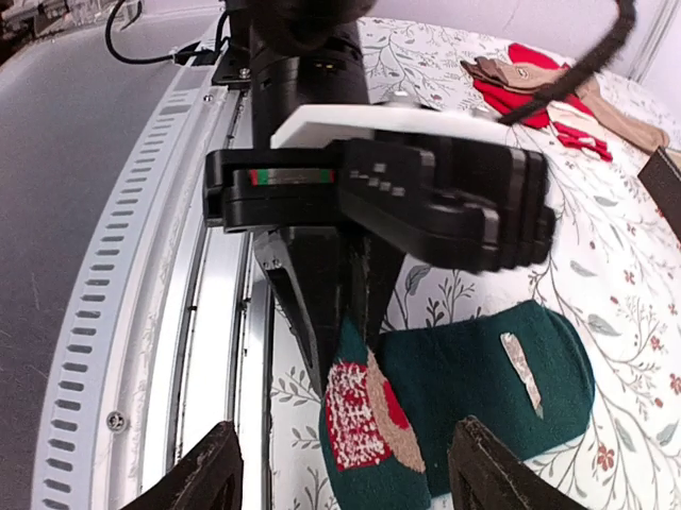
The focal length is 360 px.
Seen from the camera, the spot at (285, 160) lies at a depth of 4.8 in.
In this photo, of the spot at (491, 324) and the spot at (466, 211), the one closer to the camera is the spot at (466, 211).
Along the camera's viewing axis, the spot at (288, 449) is 5.9 in out.
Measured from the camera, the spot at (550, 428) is 6.1 in away.
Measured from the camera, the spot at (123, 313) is 7.0 in away.
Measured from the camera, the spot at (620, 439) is 6.0 in away.
